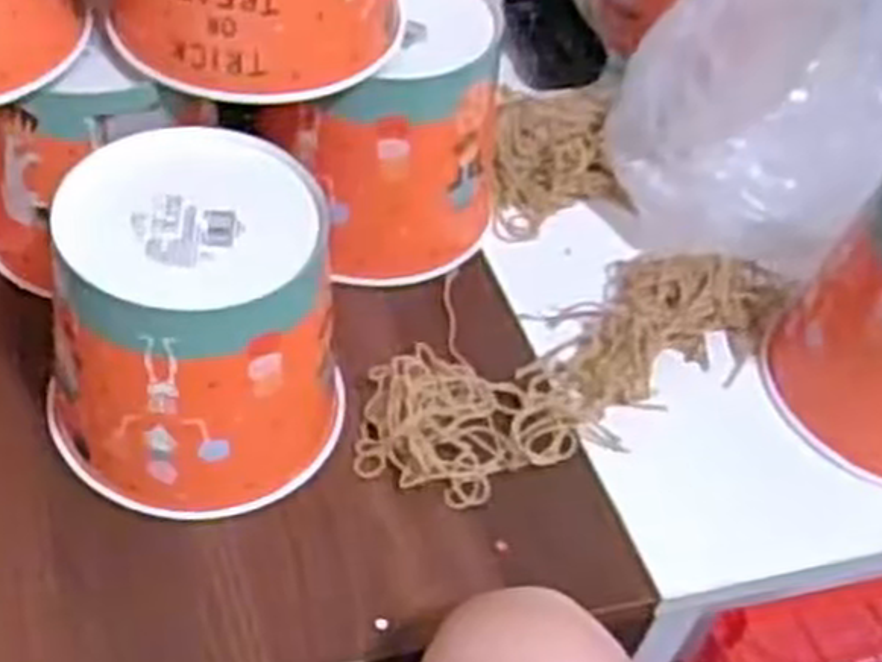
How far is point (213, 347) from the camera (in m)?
0.541
